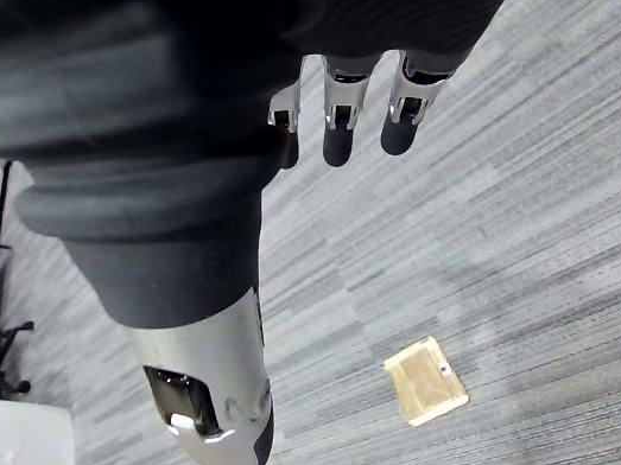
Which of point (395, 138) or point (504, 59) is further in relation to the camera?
point (504, 59)

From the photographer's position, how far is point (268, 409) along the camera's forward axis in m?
0.096

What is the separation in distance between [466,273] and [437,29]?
64.1 cm

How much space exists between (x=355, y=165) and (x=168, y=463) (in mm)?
1038

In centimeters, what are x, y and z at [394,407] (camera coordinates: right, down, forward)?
(15.4, 32.2, 66.8)

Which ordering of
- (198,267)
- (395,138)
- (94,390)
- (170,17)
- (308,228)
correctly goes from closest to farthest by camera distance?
(170,17), (198,267), (395,138), (308,228), (94,390)

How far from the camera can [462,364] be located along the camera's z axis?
0.616m

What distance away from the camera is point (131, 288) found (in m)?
0.060

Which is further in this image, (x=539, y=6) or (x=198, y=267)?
(x=539, y=6)

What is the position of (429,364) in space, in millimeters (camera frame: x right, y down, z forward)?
(208, 234, 647)

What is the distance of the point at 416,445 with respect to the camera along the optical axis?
0.633 m

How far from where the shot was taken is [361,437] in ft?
2.289

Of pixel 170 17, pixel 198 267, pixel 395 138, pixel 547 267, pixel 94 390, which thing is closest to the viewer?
pixel 170 17

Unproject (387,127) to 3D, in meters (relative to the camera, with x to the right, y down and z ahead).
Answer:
(0.036, -0.050, 0.172)

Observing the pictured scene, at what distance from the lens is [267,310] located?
926 mm

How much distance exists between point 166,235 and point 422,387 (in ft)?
2.254

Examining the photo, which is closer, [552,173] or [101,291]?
[101,291]

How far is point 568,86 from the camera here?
61.2cm

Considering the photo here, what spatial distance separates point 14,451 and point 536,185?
1.757 metres

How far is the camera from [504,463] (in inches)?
21.78

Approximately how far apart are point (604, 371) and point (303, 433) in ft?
1.824

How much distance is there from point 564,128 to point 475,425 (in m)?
0.494

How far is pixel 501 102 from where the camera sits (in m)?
0.669
